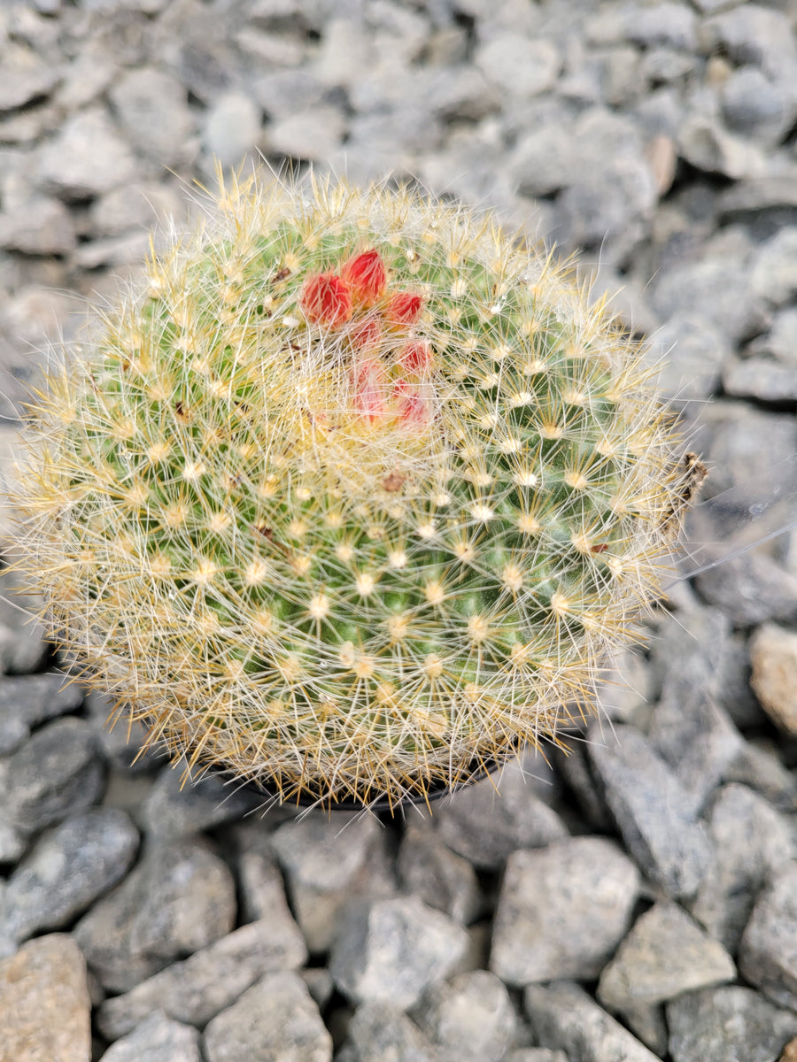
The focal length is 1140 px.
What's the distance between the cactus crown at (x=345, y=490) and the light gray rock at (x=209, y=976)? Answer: 9.0 centimeters
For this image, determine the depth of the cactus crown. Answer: 15.8 centimeters
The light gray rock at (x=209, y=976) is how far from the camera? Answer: 19.1 centimeters
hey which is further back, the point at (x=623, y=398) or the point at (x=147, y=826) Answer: the point at (x=147, y=826)
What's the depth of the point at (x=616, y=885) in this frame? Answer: 19.9 centimeters
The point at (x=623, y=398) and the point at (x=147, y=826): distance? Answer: 11.6 centimeters
